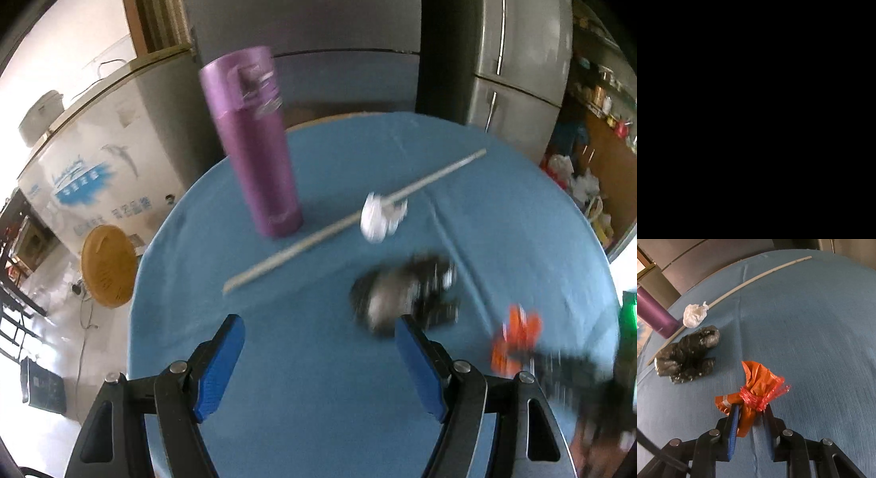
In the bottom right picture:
| the surface at x=740, y=410 z-depth | 10.7 centimeters. |
| camera-to-surface at x=830, y=447 distance | 5.6 centimeters. |
| the surface at x=745, y=471 camera distance | 10.5 centimeters. |
| viewer distance to the orange wrapper at pixel x=758, y=384 | 11.4 centimeters. |
| the blue cloth at pixel x=833, y=328 z distance from camera | 15.9 centimeters. |
| the orange wrapper at pixel x=758, y=384–the blue cloth at pixel x=833, y=328 distance | 13.2 centimeters. |
| range to the surface at x=855, y=419 | 9.8 centimeters. |
